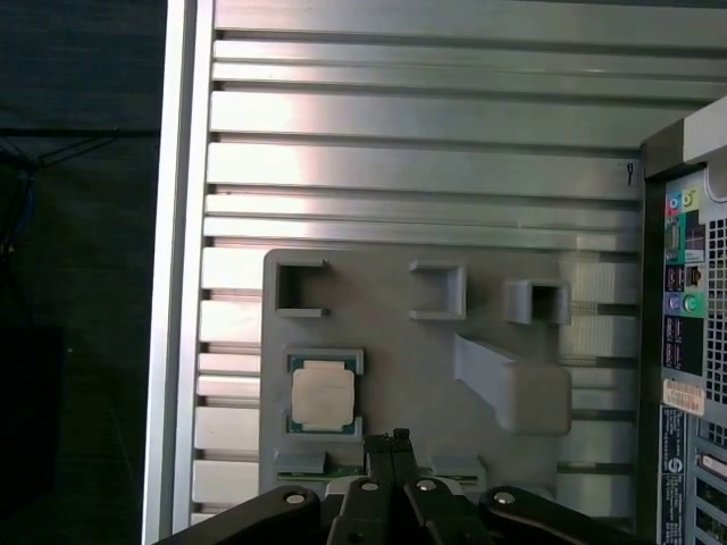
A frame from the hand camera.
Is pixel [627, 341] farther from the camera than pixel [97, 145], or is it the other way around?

pixel [97, 145]

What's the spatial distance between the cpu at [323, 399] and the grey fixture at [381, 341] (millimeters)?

58

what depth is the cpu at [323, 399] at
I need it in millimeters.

313

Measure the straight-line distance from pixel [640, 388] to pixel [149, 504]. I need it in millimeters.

369

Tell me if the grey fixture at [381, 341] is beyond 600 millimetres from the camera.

No.

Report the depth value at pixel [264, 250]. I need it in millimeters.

339

